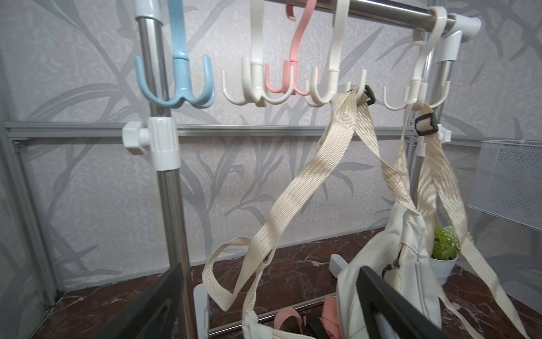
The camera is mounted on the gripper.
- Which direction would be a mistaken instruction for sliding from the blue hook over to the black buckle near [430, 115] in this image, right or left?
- Left.
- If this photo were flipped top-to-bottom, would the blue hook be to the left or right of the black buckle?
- Left.
